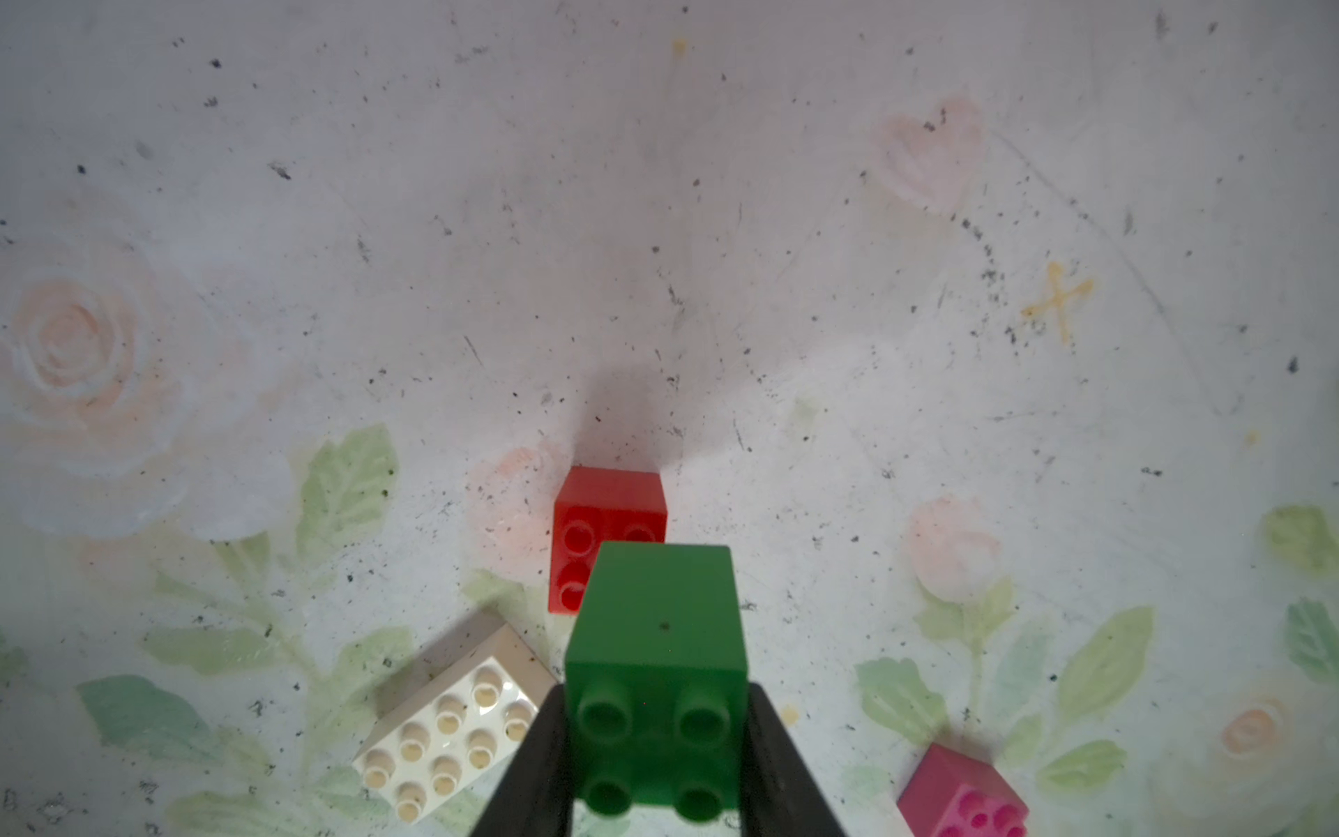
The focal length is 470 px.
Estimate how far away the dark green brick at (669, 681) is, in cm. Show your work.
Real size ≈ 3.1 cm
Edges: (566, 676), (747, 685)
Size in pixels = √((747 - 566)² + (685 - 676)²) = 181 px
Distance = focal length · real size / size in pixels = 470 · 3.1 / 181 = 8.0 cm
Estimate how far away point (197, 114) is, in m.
0.140
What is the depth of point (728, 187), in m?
0.151
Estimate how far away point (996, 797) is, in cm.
17.9
